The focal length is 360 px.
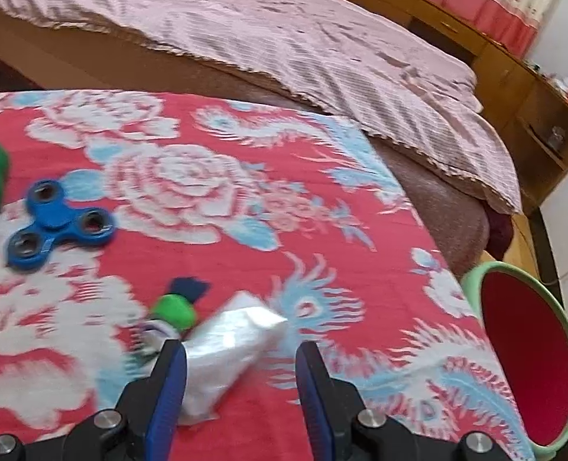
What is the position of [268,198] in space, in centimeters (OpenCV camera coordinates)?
(-1.2, -2.5, 28.7)

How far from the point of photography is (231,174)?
292 millimetres

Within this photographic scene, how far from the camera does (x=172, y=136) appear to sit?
11.83 inches

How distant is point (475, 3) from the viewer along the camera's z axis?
7.589ft

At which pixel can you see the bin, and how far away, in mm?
(528,357), 416 mm

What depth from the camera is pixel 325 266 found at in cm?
25.9

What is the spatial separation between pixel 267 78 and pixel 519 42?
9.470 ft

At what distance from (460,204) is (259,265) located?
0.58 m

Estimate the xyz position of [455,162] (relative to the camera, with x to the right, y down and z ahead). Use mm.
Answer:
(343, -139, 660)

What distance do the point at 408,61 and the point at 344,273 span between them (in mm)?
1169

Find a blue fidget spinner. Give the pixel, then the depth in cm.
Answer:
[61,224], 18.9 cm

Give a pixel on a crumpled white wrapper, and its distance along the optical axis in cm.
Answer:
(230, 349), 16.2 cm

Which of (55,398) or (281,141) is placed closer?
(55,398)

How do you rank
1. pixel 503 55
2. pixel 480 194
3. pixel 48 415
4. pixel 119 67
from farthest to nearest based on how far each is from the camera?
pixel 503 55
pixel 119 67
pixel 480 194
pixel 48 415

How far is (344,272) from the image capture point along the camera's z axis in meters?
0.26

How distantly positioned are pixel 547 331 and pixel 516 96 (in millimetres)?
2456

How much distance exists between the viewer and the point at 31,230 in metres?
0.18

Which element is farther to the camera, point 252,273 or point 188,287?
point 252,273

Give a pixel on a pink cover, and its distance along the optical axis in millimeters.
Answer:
(250, 20), 821 millimeters

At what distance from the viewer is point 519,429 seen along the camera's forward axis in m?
0.22

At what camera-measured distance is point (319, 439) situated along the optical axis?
0.08 metres

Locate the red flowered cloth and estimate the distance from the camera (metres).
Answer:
(26, 328), 0.150 metres
